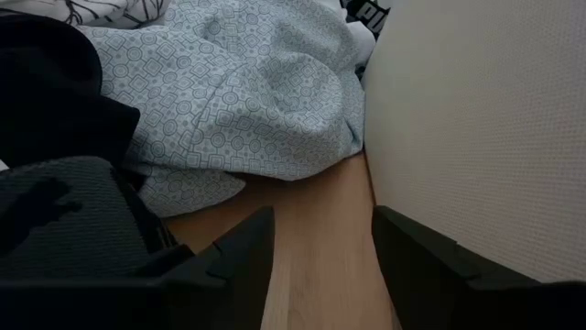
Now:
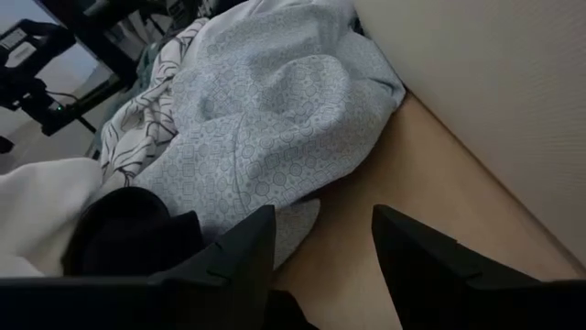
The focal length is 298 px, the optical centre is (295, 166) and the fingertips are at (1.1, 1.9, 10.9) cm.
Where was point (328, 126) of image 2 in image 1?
[308, 131]
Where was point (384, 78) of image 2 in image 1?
[354, 126]
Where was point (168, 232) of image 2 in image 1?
[100, 112]
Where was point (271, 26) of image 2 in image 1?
[308, 12]
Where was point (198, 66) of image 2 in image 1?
out of view
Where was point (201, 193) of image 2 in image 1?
[151, 99]
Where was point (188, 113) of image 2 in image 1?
[189, 16]
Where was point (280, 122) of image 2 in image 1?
[268, 96]
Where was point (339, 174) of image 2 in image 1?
[282, 175]
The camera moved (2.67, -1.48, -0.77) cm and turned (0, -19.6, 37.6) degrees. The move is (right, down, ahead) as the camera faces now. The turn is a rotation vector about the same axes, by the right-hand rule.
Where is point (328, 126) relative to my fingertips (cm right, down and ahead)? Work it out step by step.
In image 1: (308, 131)
Lens distortion: small
Without the rotation = (308, 131) rotated by (0, 19.6, -37.6) degrees = (381, 94)
Parallax in x = 381 - 328 = 53 px
Pixels from centre = 381 - 295 = 86 px
Depth = (focal length * move right - pixels from centre * move ahead) / parallax = (298 * 2.67 - 86 * (-0.77)) / 53 = (795.66 - (-66.22)) / 53 = 861.88 / 53 = 16.3 cm
Right of the camera = (x - centre x) * depth / focal length = (328 - 295) * 16.3 / 298 = 1.8 cm
Down from the camera = (y - centre y) * depth / focal length = (126 - 166) * 16.3 / 298 = -2.2 cm
Offset = (right, down, depth) - fingertips = (1.8, -2.2, 16.3) - (1.1, 1.9, 10.9) = (0.7, -4.1, 5.4) cm
Between the fingers? no
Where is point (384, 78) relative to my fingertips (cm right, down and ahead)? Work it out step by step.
In image 1: (354, 126)
Lens distortion: small
Without the rotation = (354, 126) rotated by (0, 19.6, -37.6) degrees = (420, 56)
Parallax in x = 420 - 384 = 36 px
Pixels from centre = 420 - 295 = 125 px
Depth = (focal length * move right - pixels from centre * move ahead) / parallax = (298 * 2.67 - 125 * (-0.77)) / 36 = (795.66 - (-96.25)) / 36 = 891.91 / 36 = 24.8 cm
Right of the camera = (x - centre x) * depth / focal length = (384 - 295) * 24.8 / 298 = 7.4 cm
Down from the camera = (y - centre y) * depth / focal length = (78 - 166) * 24.8 / 298 = -7.3 cm
Offset = (right, down, depth) - fingertips = (7.4, -7.3, 24.8) - (1.1, 1.9, 10.9) = (6.3, -9.2, 13.9) cm
Between the fingers? no
